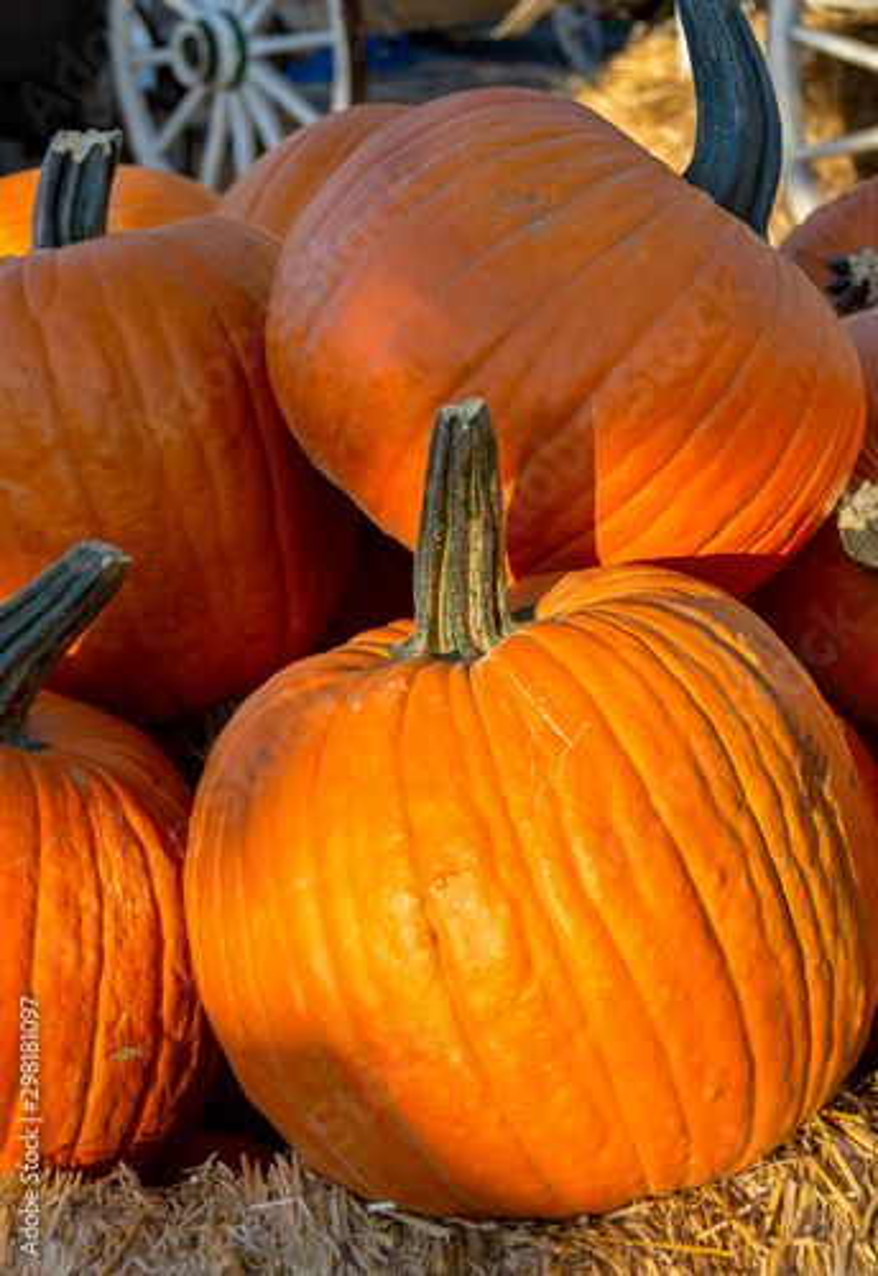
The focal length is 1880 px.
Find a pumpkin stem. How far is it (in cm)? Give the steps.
Location: (460, 542)
Endpoints: (453, 659), (468, 399)
Size in pixels = sqrt((468 - 453)^2 + (659 - 399)^2) = 260 px
True size ≈ 11.8 cm
Distance = focal length * true size / size in pixels = 1880 * 11.8 / 260 = 85.3 cm
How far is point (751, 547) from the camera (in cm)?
94.8
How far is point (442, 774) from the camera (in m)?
0.80
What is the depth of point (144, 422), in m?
0.97
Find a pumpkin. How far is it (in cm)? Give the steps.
Location: (302, 167)
Endpoints: (223, 215), (399, 103)
Size in pixels = sqrt((399 - 223)^2 + (215 - 103)^2) = 209 px
True size ≈ 13.8 cm
Distance = focal length * true size / size in pixels = 1880 * 13.8 / 209 = 124.1 cm
